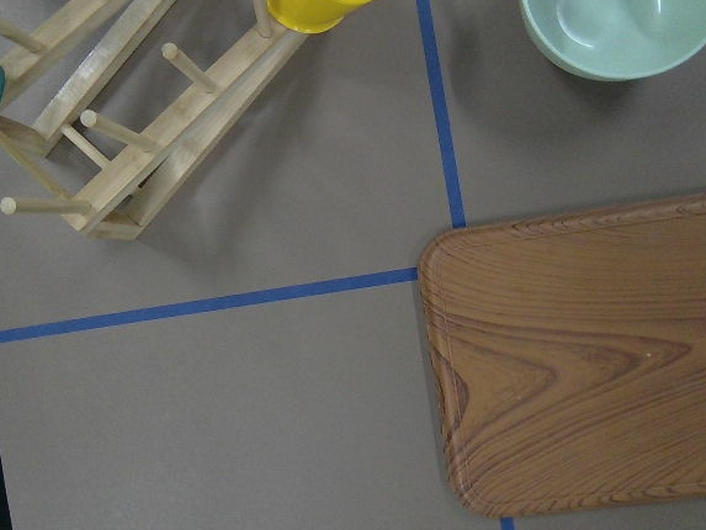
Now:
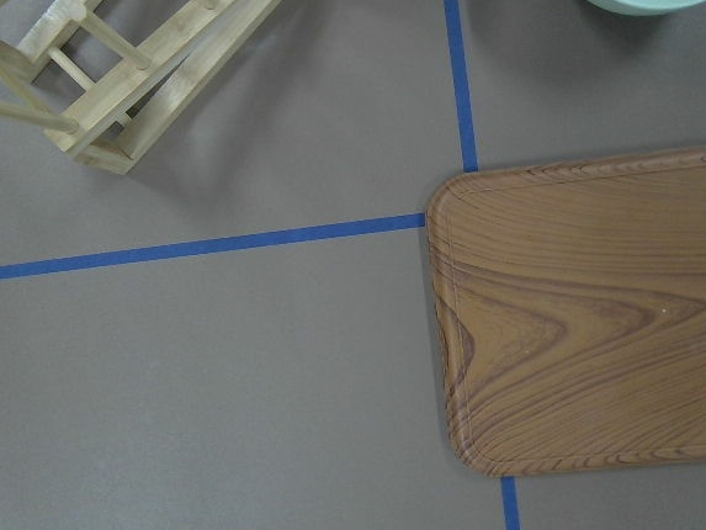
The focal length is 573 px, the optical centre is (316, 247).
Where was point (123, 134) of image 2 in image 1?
[132, 204]
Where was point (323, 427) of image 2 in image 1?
[328, 473]
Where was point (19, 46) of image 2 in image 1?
[34, 125]
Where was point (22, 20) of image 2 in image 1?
[36, 98]
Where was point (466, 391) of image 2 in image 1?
[462, 436]
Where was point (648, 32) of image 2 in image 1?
[622, 93]
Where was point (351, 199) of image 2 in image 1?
[347, 256]
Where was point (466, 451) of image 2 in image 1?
[465, 494]
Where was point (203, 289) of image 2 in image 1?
[211, 344]
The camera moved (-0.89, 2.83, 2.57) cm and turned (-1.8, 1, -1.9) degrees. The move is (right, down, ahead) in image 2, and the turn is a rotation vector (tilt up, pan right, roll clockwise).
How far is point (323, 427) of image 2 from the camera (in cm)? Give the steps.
In image 1: (328, 473)
Lens distortion: small
With the camera's turn undone = (328, 473) rotated by (1.8, -1, 1.9) degrees = (311, 453)
Shift in y = 453 - 427 = 26 px
Pixels from centre = 453 - 247 = 206 px
Depth = (focal length * move down - pixels from centre * move ahead) / shift = (573 * 2.83 - 206 * 2.57) / 26 = (1621.59 - 529.42) / 26 = 1092.17 / 26 = 42.0 cm
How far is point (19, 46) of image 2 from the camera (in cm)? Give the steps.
In image 1: (34, 125)
Lens distortion: small
With the camera's turn undone = (34, 125) rotated by (1.8, -1, 1.9) degrees = (24, 95)
Shift in y = 95 - 46 = 49 px
Pixels from centre = 95 - 247 = -152 px
Depth = (focal length * move down - pixels from centre * move ahead) / shift = (573 * 2.83 - (-152) * 2.57) / 49 = (1621.59 - (-390.64)) / 49 = 2012.23 / 49 = 41.1 cm
